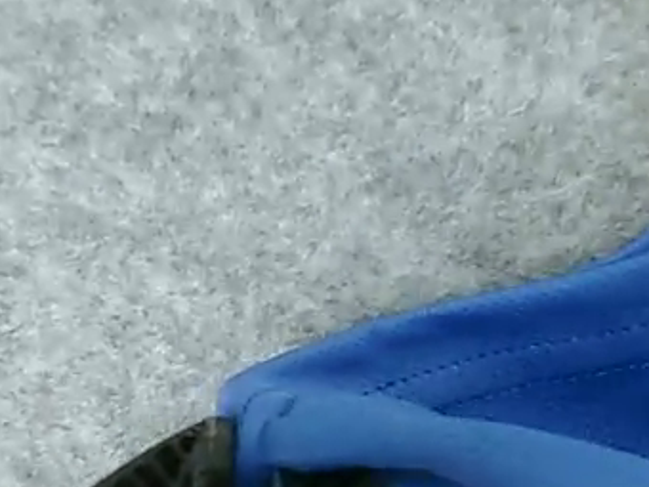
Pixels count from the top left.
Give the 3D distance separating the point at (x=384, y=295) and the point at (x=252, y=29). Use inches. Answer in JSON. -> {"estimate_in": 2}
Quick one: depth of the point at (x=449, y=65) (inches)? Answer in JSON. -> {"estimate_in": 5}
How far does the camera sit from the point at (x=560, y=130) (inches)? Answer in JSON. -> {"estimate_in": 6}
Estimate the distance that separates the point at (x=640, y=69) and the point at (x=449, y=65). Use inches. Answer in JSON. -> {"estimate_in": 1}
